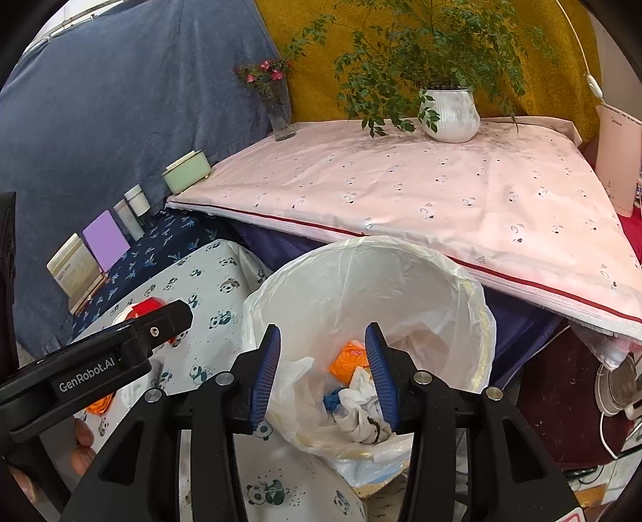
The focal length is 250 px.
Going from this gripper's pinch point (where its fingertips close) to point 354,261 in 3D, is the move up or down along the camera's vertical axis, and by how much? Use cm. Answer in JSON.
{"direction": "up", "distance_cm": 4.8}

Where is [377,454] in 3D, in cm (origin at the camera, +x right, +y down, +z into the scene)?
(4.0, 13.5, 14.2)

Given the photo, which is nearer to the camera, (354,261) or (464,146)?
(354,261)

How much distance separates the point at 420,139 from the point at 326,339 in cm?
54.2

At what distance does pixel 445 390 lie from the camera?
0.223 ft

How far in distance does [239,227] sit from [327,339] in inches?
24.39

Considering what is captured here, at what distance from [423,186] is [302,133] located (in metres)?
0.79

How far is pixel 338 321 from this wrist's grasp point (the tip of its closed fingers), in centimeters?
27.0

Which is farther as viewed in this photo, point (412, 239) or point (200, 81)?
point (200, 81)

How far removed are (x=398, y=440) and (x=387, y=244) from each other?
0.707ft

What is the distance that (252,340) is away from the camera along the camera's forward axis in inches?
9.68

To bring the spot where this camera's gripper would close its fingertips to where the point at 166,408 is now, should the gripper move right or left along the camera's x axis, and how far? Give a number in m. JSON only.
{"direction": "left", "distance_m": 0.052}

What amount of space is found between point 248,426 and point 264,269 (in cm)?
53.8

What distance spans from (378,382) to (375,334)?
0.02 meters

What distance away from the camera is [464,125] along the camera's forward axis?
43.2 cm

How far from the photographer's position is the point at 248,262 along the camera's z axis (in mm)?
538

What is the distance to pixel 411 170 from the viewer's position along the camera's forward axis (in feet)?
1.36

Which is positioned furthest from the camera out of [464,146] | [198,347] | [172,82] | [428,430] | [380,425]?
[172,82]

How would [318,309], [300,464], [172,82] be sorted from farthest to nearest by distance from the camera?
[172,82] → [318,309] → [300,464]

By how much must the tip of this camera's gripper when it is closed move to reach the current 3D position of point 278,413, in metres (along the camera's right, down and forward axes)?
(-0.039, 0.087, 0.058)

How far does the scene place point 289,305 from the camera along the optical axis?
0.32 m

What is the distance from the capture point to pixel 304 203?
390 mm

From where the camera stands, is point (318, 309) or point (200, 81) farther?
point (200, 81)

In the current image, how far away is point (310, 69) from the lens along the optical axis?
2.605 ft

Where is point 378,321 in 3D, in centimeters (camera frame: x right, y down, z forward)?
(9.3, 8.4, 39.8)

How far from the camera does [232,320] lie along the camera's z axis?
1.009 feet

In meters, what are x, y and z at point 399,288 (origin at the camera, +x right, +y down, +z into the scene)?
(0.107, 0.026, 0.335)
